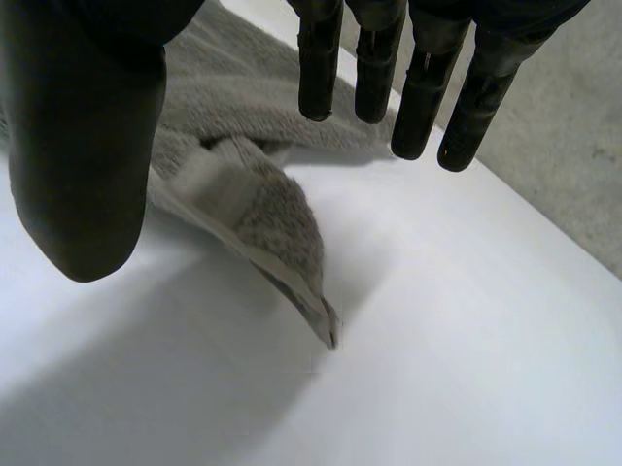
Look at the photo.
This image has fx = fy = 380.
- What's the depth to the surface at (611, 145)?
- 499 mm.
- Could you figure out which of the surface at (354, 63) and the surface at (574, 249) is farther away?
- The surface at (354, 63).
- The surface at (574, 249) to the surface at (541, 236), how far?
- 70 mm.
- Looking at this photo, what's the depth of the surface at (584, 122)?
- 505 mm.
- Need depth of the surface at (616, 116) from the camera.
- 487 mm.
